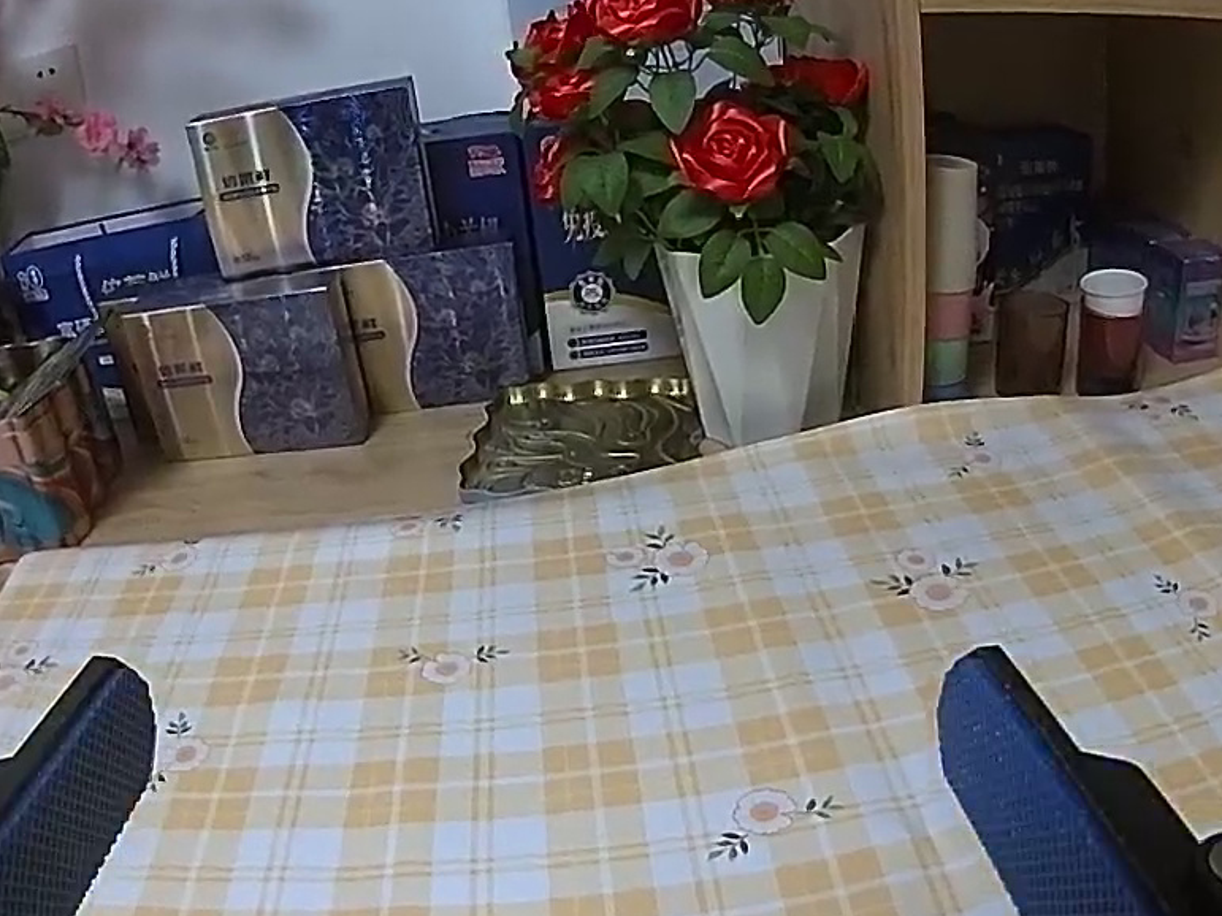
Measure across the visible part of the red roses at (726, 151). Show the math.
Actual size ~ 7.3 cm
Edges: (680, 137), (783, 170)
Apparent size = sqrt((783 - 680)**2 + (170 - 137)**2) = 108 px
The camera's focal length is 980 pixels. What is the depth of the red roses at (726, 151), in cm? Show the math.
Distance = focal length * actual size / apparent size = 980 * 7.3 / 108 = 66.2 cm
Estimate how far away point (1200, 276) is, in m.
0.81
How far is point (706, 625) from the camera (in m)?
0.58
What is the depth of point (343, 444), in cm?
93.2
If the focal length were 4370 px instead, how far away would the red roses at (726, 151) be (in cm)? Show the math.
Distance = focal length * actual size / apparent size = 4370 * 7.3 / 108 = 295.4 cm
